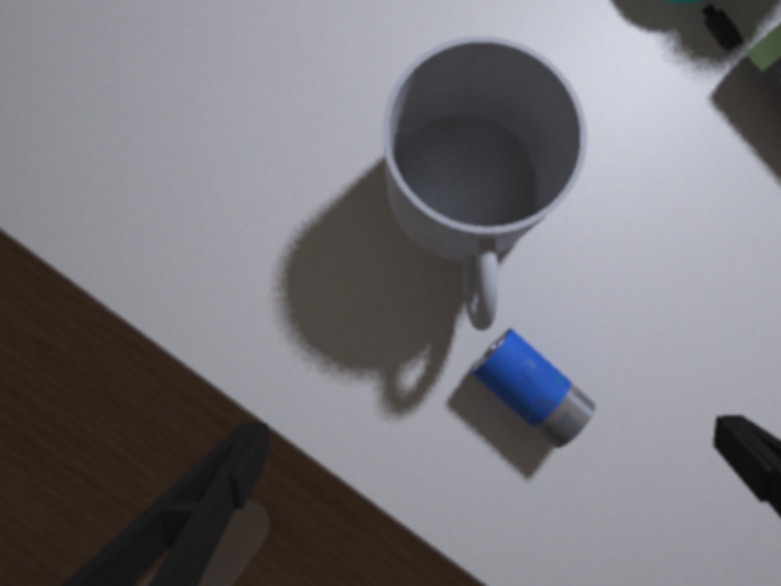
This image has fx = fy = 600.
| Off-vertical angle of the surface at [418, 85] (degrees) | 1° |
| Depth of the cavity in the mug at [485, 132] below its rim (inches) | 3.3in |
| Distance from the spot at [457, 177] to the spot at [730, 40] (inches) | 7.7in |
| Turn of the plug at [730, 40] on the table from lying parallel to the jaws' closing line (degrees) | 58° |
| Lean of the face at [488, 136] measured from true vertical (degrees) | 90° |
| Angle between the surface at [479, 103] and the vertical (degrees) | 1° |
